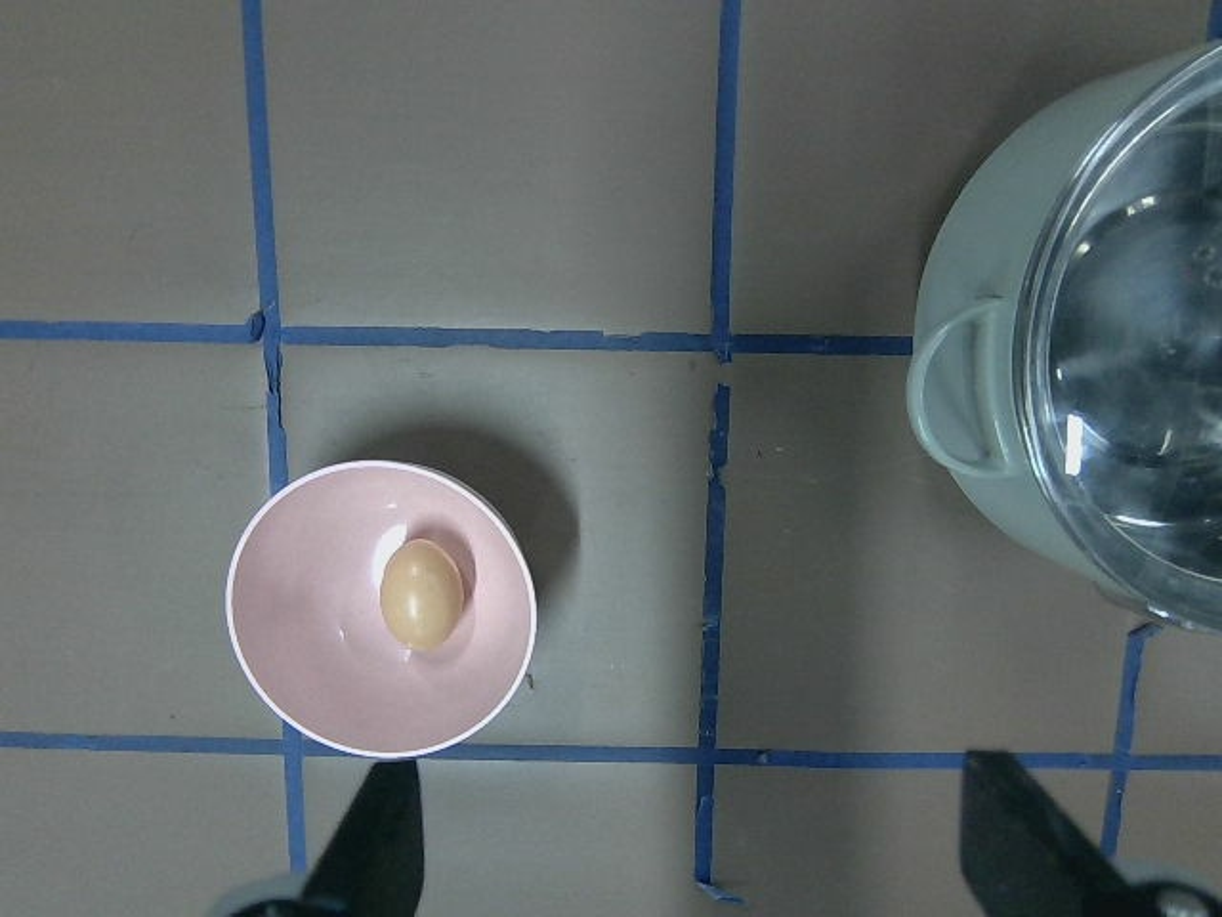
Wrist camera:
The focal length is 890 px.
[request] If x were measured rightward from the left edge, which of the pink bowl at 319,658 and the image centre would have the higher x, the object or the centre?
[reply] the centre
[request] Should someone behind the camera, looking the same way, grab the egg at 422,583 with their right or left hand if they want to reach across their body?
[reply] right
